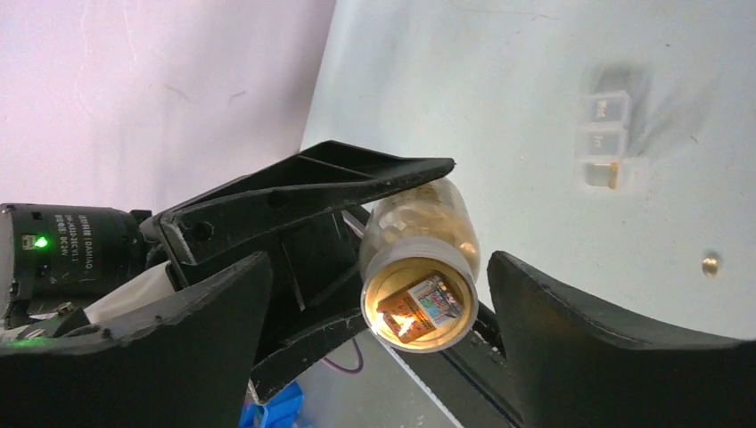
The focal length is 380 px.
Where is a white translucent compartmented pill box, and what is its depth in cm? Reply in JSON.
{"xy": [610, 171], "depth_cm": 35.1}
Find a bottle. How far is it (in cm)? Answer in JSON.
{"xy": [418, 249], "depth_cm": 12.6}
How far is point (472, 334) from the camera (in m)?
0.469
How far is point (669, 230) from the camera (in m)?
0.321
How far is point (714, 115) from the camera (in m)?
0.297
